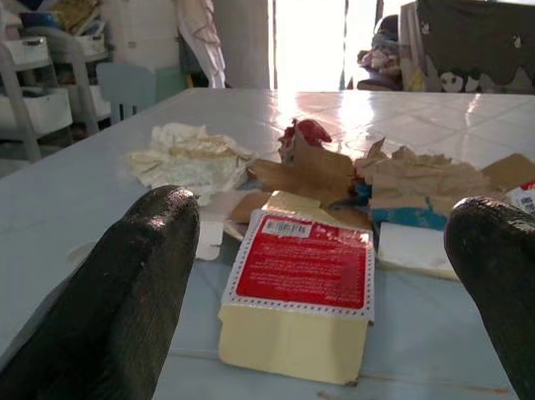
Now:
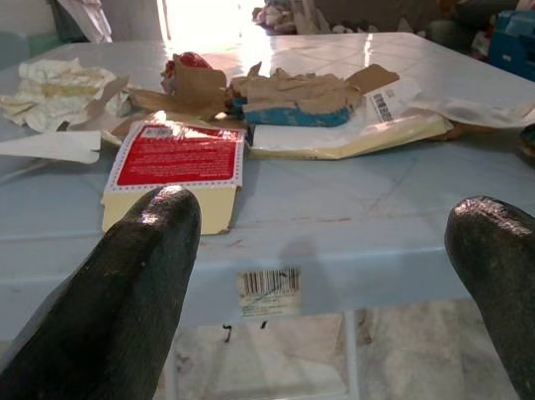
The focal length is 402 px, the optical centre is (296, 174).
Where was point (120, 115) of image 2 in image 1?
[236, 187]
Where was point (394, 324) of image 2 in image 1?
out of view
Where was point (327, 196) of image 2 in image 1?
[474, 344]
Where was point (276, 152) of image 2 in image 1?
[406, 265]
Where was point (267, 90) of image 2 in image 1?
[394, 178]
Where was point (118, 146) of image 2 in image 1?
[239, 242]
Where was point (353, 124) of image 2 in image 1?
hidden
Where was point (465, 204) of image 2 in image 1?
out of view
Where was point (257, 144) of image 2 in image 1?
[385, 253]
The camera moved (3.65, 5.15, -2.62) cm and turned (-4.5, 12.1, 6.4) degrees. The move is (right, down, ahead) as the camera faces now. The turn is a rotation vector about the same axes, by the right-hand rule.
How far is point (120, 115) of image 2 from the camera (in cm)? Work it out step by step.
In image 1: (236, 187)
Lens distortion: small
With the camera's turn undone = (236, 187) rotated by (4.5, -12.1, -6.4) degrees = (145, 167)
Disparity in y = 167 − 115 = 52 px
Pixels from centre = 167 − 174 = -7 px
Depth = (focal length × move down − pixels from centre × move ahead) ÷ disparity = (402 × 5.15 − (-7) × (-2.62)) ÷ 52 = (2070.3 − 18.34) ÷ 52 = 2051.96 ÷ 52 = 39.5 cm
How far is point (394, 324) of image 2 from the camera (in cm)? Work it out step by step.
In image 1: out of view, so can't triangulate
Depth by eye ≈ 108.6 cm
